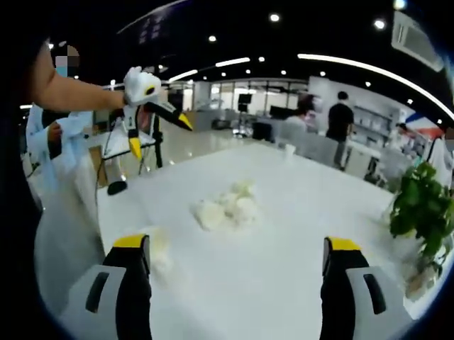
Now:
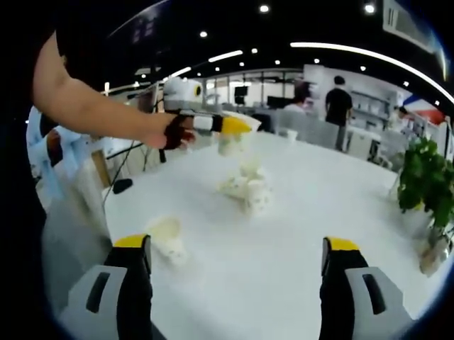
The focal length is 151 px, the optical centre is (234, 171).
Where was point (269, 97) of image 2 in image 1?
[272, 106]
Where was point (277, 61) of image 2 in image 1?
[283, 72]
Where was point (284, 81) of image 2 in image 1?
[288, 91]
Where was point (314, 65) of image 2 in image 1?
[320, 78]
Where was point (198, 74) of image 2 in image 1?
[204, 77]
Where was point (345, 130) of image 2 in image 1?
[344, 145]
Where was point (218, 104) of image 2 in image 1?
[221, 109]
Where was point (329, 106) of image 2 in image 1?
[331, 121]
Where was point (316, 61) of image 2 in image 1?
[322, 74]
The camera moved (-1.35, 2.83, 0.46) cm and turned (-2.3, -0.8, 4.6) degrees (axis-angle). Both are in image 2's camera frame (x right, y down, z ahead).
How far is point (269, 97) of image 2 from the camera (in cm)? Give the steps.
Same point in image 1: (272, 106)
Lens distortion: too large to triangulate
Depth by eye ≈ 482.3 cm
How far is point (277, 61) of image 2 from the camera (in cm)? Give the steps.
Same point in image 1: (283, 72)
Lens distortion: too large to triangulate
Depth by eye ≈ 399.4 cm
